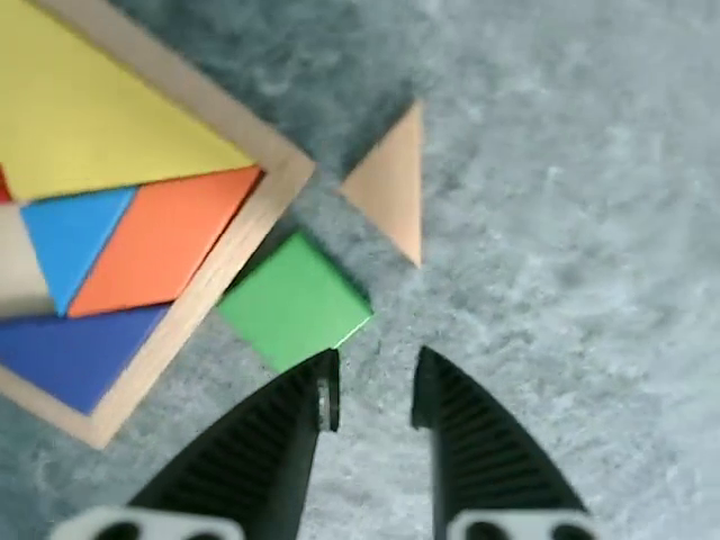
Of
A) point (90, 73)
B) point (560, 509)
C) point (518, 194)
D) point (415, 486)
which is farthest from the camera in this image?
point (415, 486)

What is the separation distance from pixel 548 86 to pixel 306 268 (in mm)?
90

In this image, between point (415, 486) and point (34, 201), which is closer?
point (34, 201)

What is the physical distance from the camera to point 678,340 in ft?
0.57

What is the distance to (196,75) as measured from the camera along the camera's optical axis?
0.14m

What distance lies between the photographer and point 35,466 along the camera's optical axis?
178 millimetres

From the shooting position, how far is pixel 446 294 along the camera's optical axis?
0.545ft

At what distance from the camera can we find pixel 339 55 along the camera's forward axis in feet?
0.48

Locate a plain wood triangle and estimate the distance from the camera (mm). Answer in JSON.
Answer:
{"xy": [393, 181], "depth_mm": 147}

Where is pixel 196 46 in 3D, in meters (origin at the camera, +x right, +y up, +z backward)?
(-0.050, 0.063, -0.144)

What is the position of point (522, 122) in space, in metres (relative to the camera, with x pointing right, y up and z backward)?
(0.045, 0.045, -0.153)

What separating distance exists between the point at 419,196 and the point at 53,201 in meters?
0.10

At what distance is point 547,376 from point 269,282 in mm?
100

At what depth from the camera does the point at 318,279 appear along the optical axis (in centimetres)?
15.4

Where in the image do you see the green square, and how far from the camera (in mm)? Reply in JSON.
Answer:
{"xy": [294, 302], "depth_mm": 156}

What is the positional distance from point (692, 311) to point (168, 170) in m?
0.17

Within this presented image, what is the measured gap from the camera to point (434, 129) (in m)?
0.15

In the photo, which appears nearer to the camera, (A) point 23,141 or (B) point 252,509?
(B) point 252,509

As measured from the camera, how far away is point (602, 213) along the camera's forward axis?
0.16 meters
